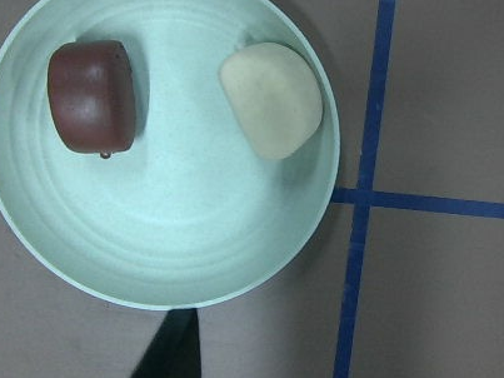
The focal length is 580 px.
Counting only the direction the gripper points, the plate at 183,222 is ahead of the jaw tips by 19.5 centimetres.
Lining my fingers up with the plate at 183,222 takes a sideways move of 10.1 centimetres left.
